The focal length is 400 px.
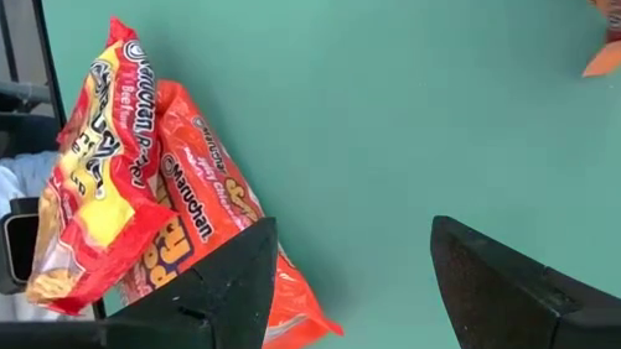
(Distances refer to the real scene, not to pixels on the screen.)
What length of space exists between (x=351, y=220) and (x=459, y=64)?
0.082 m

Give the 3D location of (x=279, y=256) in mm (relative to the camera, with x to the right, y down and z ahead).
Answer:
(-13, 35, 175)

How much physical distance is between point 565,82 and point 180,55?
20.3 centimetres

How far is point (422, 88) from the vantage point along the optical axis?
0.171m

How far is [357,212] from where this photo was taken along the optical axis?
7.27 inches

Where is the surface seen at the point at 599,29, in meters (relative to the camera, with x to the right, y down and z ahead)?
(0.103, -0.052, 0.138)

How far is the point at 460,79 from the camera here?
0.534 feet

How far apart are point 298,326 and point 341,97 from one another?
104 mm

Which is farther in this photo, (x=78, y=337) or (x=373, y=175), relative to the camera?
(x=373, y=175)

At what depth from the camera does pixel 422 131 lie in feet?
0.559

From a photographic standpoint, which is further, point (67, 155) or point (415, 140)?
point (67, 155)

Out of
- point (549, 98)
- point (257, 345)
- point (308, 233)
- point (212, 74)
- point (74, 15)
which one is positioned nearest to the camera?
point (257, 345)

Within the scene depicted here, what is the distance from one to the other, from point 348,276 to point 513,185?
0.081 meters

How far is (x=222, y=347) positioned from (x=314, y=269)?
0.131 meters

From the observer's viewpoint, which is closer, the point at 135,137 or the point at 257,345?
the point at 257,345

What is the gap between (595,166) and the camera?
138mm

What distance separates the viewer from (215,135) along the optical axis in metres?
0.215

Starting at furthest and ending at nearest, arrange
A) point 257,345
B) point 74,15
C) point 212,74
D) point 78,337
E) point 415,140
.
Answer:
point 74,15
point 212,74
point 415,140
point 257,345
point 78,337

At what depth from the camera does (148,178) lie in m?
0.182

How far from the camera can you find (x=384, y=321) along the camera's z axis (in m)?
0.177

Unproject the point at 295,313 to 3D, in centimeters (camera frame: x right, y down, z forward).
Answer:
(-0.6, 5.7, 16.8)

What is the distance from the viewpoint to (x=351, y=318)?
18.5 cm
